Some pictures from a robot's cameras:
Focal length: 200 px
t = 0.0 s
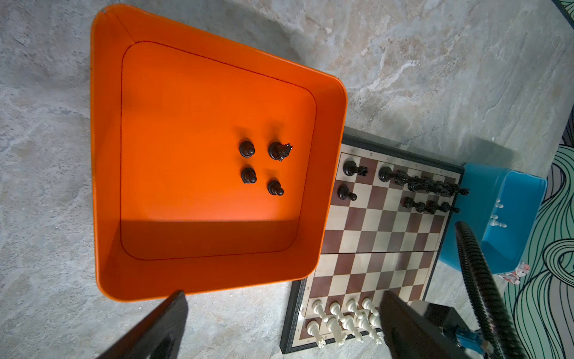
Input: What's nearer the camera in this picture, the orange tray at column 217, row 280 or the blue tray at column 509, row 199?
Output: the orange tray
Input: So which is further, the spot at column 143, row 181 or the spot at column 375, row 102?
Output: the spot at column 375, row 102
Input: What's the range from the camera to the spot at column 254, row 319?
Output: 10.4 inches
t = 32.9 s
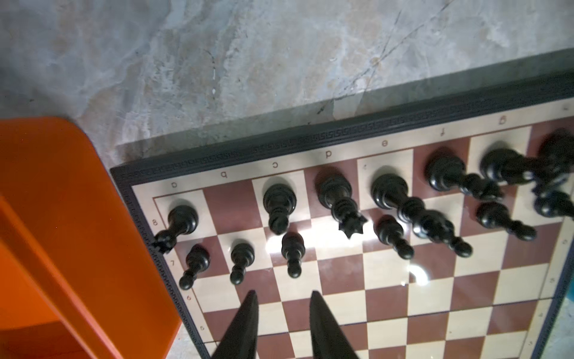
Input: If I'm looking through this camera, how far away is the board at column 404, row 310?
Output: 6.1 inches
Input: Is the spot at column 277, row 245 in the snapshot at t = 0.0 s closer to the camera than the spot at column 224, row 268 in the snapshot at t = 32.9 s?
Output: no
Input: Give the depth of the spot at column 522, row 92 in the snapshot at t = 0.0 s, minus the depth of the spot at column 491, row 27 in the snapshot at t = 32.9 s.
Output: 11.5 inches
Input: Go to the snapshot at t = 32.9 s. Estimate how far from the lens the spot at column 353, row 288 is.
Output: 5.8 inches
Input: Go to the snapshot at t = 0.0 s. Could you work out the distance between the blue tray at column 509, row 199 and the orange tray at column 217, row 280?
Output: 23.9 inches
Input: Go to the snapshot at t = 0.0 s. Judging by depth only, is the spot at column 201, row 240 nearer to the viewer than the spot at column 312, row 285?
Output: yes
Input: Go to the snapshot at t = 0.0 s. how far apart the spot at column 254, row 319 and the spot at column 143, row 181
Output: 8.1 inches
